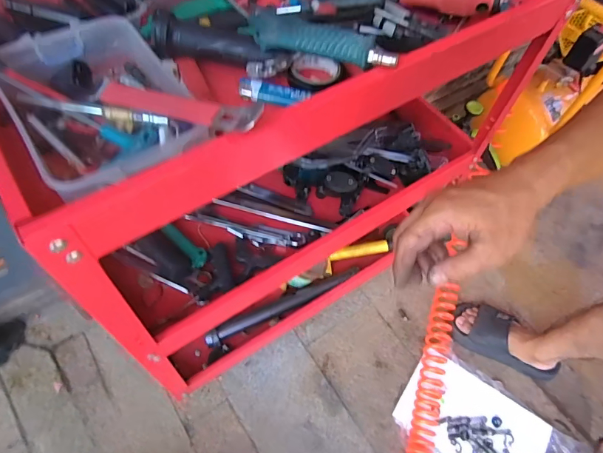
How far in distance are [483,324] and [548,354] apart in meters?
0.143

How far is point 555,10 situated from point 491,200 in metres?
0.329

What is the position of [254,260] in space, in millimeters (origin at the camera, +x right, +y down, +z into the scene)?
(-71, 51, 636)

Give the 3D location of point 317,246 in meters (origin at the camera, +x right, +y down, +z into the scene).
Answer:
(0.024, 0.030, 0.637)

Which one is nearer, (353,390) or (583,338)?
(583,338)

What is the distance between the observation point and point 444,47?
407 millimetres

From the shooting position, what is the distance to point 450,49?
411 mm

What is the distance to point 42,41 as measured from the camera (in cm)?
37.0

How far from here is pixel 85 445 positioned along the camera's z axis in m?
0.825

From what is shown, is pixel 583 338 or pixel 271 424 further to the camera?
pixel 271 424

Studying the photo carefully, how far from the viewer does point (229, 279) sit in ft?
2.022

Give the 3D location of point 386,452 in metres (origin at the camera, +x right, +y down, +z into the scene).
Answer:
(0.171, 0.452, 0.844)

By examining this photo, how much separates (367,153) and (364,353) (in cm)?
47.7

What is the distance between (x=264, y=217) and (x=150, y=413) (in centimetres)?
49.9

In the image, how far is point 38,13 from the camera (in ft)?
1.316

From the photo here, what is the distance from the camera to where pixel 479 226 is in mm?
324

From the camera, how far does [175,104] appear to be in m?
0.338

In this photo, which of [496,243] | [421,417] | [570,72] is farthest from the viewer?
[570,72]

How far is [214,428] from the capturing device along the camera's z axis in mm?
850

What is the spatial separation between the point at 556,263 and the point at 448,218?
36.39 inches

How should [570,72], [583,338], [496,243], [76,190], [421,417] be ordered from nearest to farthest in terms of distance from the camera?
[76,190], [496,243], [583,338], [421,417], [570,72]

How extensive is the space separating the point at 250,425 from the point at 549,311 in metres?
0.727

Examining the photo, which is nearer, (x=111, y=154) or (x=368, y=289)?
(x=111, y=154)
